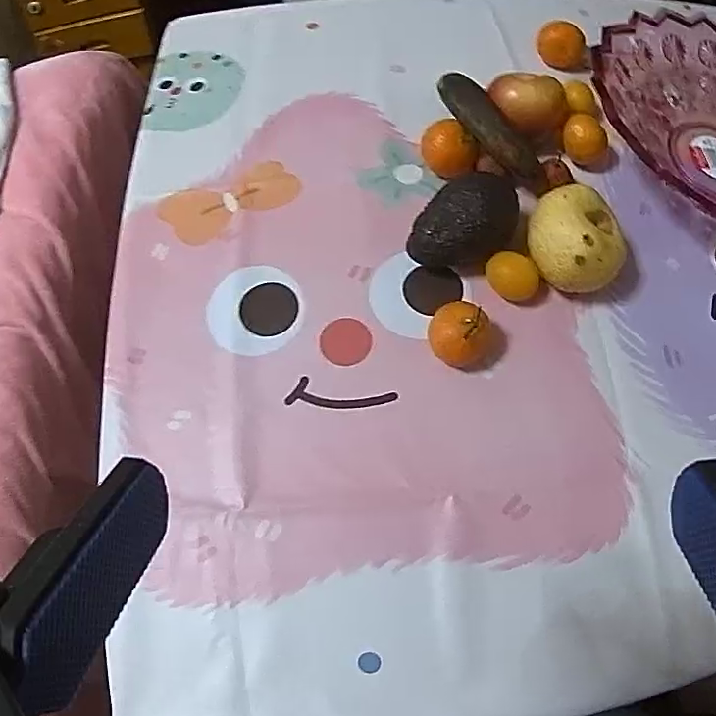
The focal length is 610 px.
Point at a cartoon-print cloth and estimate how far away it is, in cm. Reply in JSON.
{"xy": [407, 552], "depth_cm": 32.7}
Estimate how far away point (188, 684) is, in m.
0.28
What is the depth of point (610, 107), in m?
0.42
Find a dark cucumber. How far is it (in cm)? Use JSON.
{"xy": [462, 96], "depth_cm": 43.1}
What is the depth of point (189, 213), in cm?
44.2
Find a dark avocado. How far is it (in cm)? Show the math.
Position in the image: (473, 220)
Edge pixels: (412, 230), (518, 209)
Size in pixels = √((518 − 412)² + (230 − 209)²) = 108 px
True size ≈ 7.3 cm
Depth = focal length × true size ÷ size in pixels = 610 × 7.3 ÷ 108 = 41.2 cm
